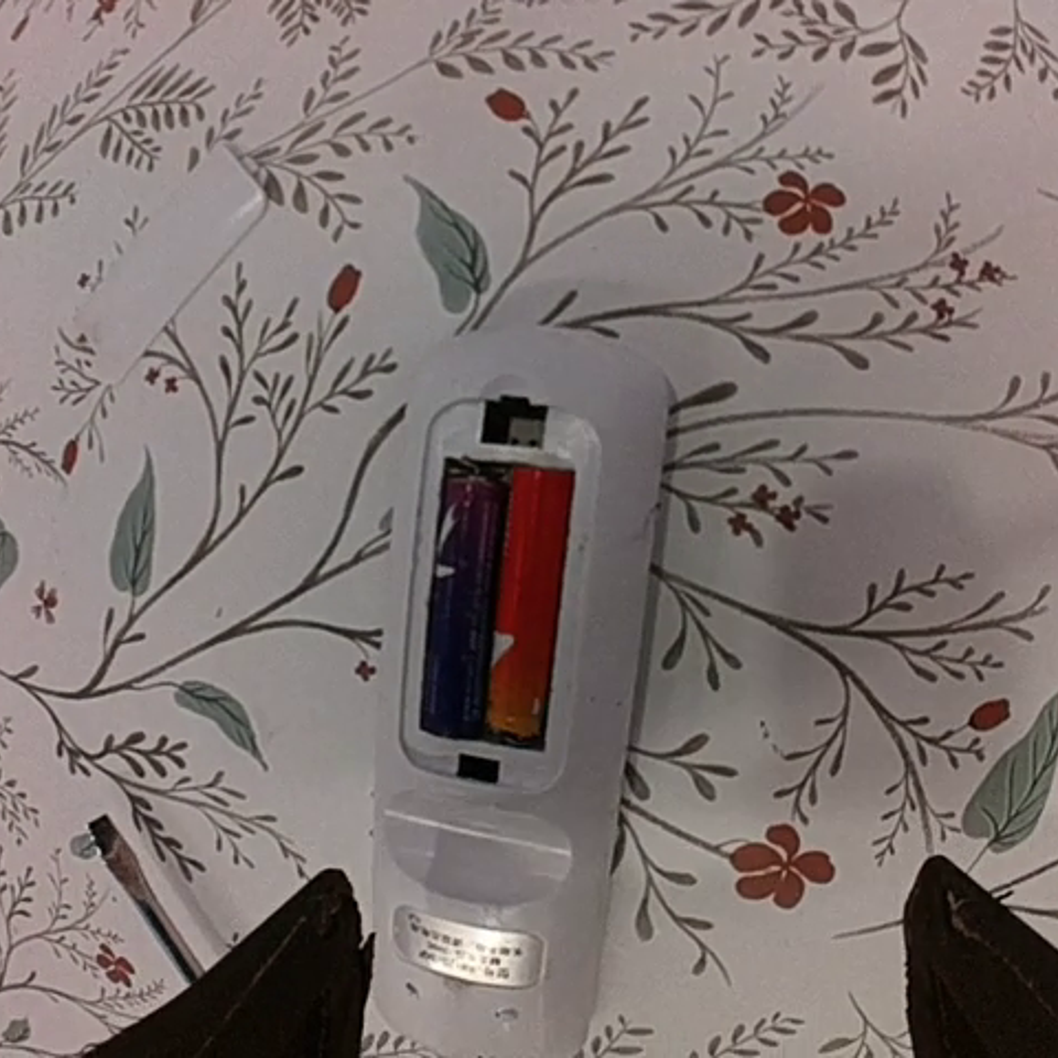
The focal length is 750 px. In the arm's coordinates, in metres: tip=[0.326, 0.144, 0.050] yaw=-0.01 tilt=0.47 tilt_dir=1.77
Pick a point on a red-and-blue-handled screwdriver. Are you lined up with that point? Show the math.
Red-and-blue-handled screwdriver: pixel (137, 884)
Spot straight below the gripper: (655, 809)
Error right in the image ≈ -0.117 m
Error up in the image ≈ -0.025 m
Image right, in the arm's axes = (cos(yaw), sin(yaw)) = (cos(-0.01), sin(-0.01)) = (1.000, -0.010)
Image up, in the arm's axes = (-sin(yaw), cos(yaw)) = (0.010, 1.000)
Move = error right × image right + error up × image up = -0.117 × (1.000, -0.010) + (-0.025) × (0.010, 1.000) = (-0.117, -0.024) m
Target = tip + move = (0.326, 0.144) + (-0.117, -0.024) = (0.209, 0.120) m
Length of the move = √((-0.117)² + (-0.024)²) = 0.119 m
Lined up (within 0.02 m)? 0.119 ≥ 0.02, so no
